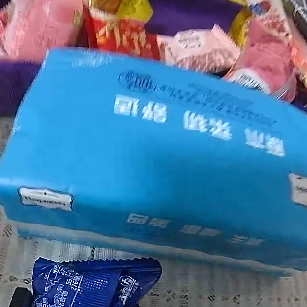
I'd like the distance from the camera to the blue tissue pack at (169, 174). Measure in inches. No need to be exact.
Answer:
About 4 inches from the camera.
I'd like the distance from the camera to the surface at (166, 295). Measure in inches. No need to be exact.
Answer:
About 5 inches from the camera.
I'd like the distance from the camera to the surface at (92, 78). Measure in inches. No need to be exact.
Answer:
About 5 inches from the camera.
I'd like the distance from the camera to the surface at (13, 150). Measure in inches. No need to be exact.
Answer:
About 4 inches from the camera.
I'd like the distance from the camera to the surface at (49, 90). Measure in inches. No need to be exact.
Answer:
About 5 inches from the camera.
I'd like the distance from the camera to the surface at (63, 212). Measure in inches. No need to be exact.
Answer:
About 4 inches from the camera.
